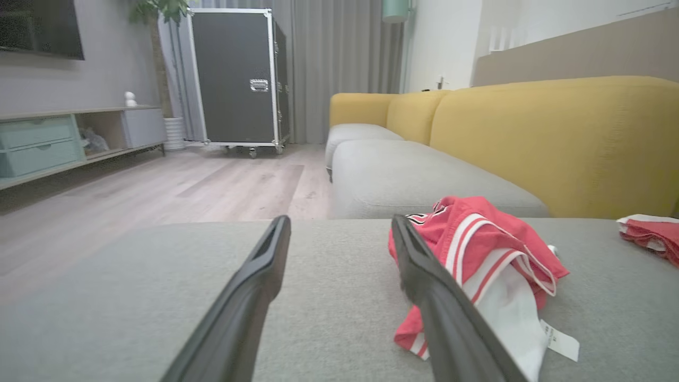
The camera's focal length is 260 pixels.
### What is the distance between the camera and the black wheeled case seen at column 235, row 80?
It's 2.373 m away.

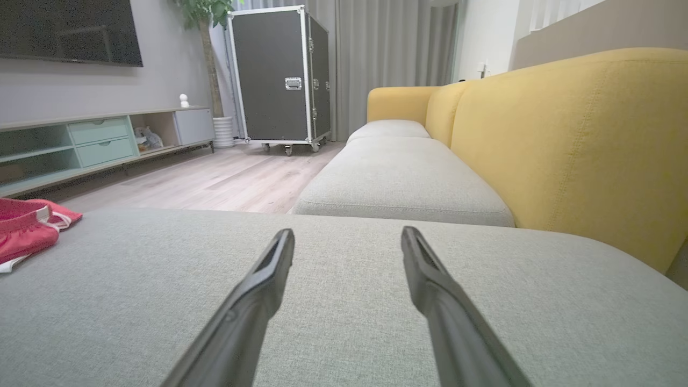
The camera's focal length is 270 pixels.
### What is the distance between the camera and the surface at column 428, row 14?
It's 3.055 m away.

